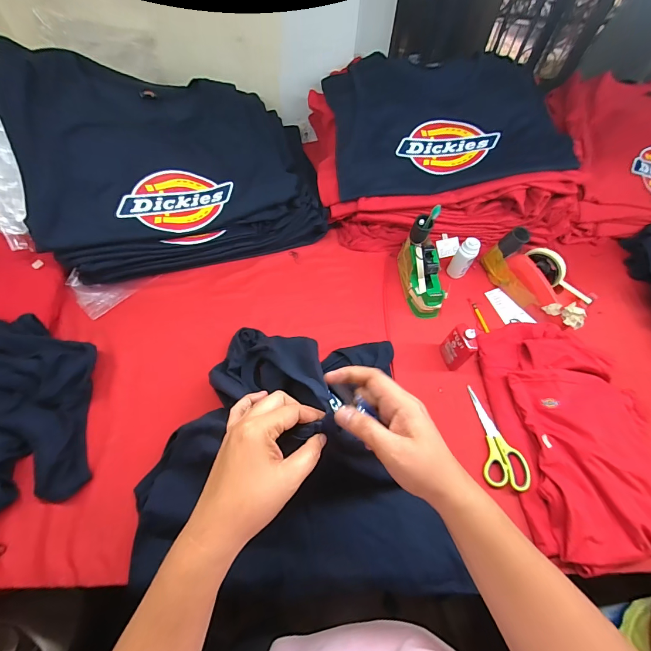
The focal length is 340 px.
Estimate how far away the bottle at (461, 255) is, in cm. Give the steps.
Endpoints: (477, 238), (450, 278)
True span ≈ 10.6 cm
Span in the image = √((477 - 450)² + (278 - 238)²) = 48 px
Distance from the camera = focal length · true span / span in the image = 340 · 10.6 / 48 = 75.1 cm
